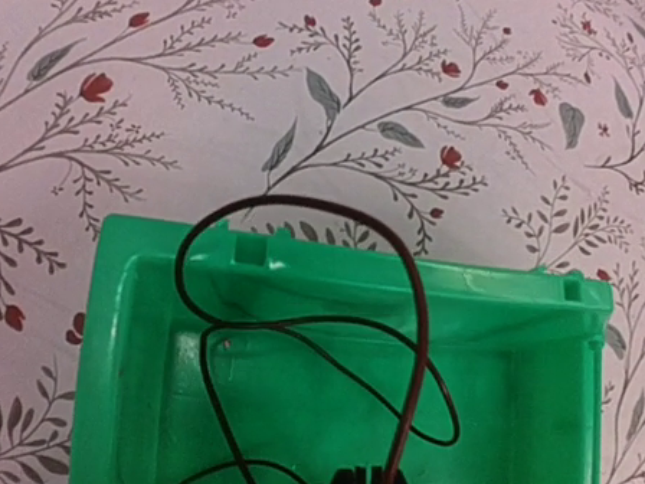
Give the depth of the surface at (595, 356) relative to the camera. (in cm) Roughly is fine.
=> 16
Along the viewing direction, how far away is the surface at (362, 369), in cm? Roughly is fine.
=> 18
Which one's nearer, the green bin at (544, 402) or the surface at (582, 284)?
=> surface at (582, 284)
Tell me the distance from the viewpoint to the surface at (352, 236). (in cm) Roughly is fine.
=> 20
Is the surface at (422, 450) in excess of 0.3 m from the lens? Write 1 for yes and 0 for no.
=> 0
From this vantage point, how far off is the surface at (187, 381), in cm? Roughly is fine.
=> 17
